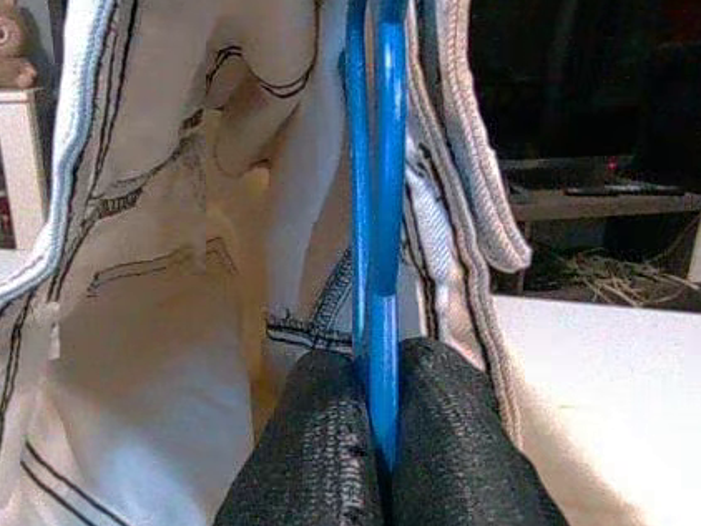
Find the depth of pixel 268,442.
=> 7.2 centimeters
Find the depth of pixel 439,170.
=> 12.6 centimeters
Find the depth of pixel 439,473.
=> 6.6 centimeters
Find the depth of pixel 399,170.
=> 9.2 centimeters
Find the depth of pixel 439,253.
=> 12.6 centimeters
